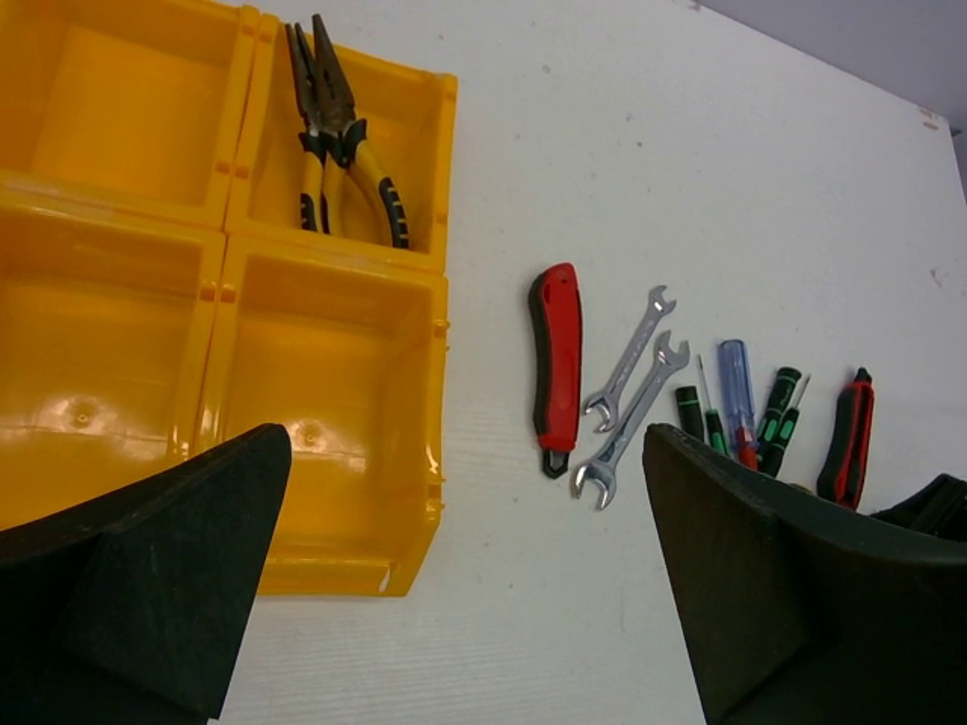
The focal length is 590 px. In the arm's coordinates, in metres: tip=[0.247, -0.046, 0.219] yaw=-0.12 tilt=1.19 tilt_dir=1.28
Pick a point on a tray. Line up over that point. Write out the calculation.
Tray: pixel (333, 453)
Spot straight below the gripper: (325, 491)
Error right in the image ≈ 0.004 m
Error up in the image ≈ 0.023 m
Image right, in the arm's axes = (cos(yaw), sin(yaw)) = (cos(-0.12), sin(-0.12)) = (0.993, -0.120)
Image up, in the arm's axes = (-sin(yaw), cos(yaw)) = (0.120, 0.993)
Move = error right · image right + error up · image up = 0.004 · (0.993, -0.120) + 0.023 · (0.120, 0.993) = (0.007, 0.022) m
New position = tip + move = (0.247, -0.046) + (0.007, 0.022) = (0.254, -0.024) m
Distance to move = √(0.007² + 0.022²) = 0.023 m
Lined up before moving (within 0.02 m)? 0.023 ≥ 0.02, so no
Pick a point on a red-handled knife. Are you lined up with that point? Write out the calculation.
Red-handled knife: pixel (558, 363)
Spot straight below the gripper: (325, 491)
Error right in the image ≈ 0.155 m
Error up in the image ≈ 0.093 m
Image right, in the arm's axes = (cos(yaw), sin(yaw)) = (cos(-0.12), sin(-0.12)) = (0.993, -0.120)
Image up, in the arm's axes = (-sin(yaw), cos(yaw)) = (0.120, 0.993)
Move = error right · image right + error up · image up = 0.155 · (0.993, -0.120) + 0.093 · (0.120, 0.993) = (0.165, 0.074) m
New position = tip + move = (0.247, -0.046) + (0.165, 0.074) = (0.412, 0.028) m
Distance to move = √(0.165² + 0.074²) = 0.181 m
Lined up (within 0.02 m)? 0.181 ≥ 0.02, so no
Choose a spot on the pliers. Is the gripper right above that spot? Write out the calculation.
Pliers: pixel (340, 136)
Spot straight below the gripper: (325, 491)
Error right in the image ≈ -0.013 m, ignoring height (the point only appears right of the landing spot because of the viewpoint)
Error up in the image ≈ 0.210 m
Image right, in the arm's axes = (cos(yaw), sin(yaw)) = (cos(-0.12), sin(-0.12)) = (0.993, -0.120)
Image up, in the arm's axes = (-sin(yaw), cos(yaw)) = (0.120, 0.993)
Move = error right · image right + error up · image up = -0.013 · (0.993, -0.120) + 0.210 · (0.120, 0.993) = (0.012, 0.210) m
New position = tip + move = (0.247, -0.046) + (0.012, 0.210) = (0.259, 0.164) m
Distance to move = √(0.012² + 0.210²) = 0.210 m
Lined up (within 0.02 m)? 0.210 ≥ 0.02, so no
